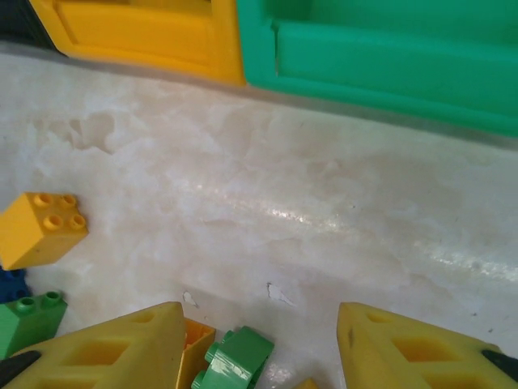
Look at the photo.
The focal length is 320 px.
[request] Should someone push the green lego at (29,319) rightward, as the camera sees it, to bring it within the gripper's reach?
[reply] Yes
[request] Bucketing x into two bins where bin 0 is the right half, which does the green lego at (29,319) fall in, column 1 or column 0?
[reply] Column 1
